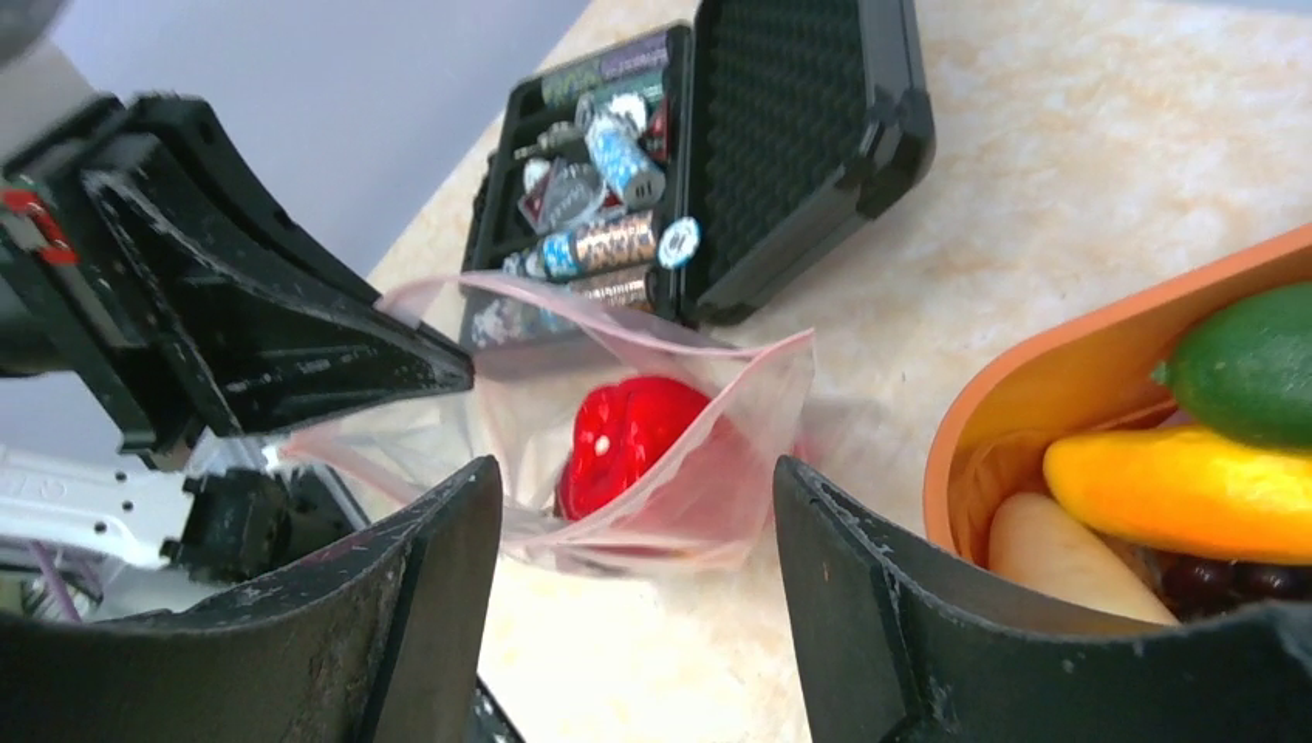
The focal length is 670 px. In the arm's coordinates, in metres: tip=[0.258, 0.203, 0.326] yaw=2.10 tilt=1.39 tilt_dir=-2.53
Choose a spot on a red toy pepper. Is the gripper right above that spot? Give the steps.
Red toy pepper: pixel (635, 417)
Spot straight below the gripper: (865, 639)
Offset right in the picture ≈ -0.051 m
Offset up in the picture ≈ 0.065 m
Picture right, in the arm's axes = (cos(yaw), sin(yaw)) = (cos(2.10), sin(2.10)) = (-0.505, 0.863)
Picture up, in the arm's axes = (-sin(yaw), cos(yaw)) = (-0.863, -0.505)
Move = offset right × picture right + offset up × picture up = -0.051 × (-0.505, 0.863) + 0.065 × (-0.863, -0.505) = (-0.030, -0.077) m
Goal = tip + move = (0.258, 0.203) + (-0.030, -0.077) = (0.228, 0.126) m
Distance to move = √((-0.030)² + (-0.077)²) = 0.083 m
Lined up (within 0.02 m)? 0.083 ≥ 0.02, so no
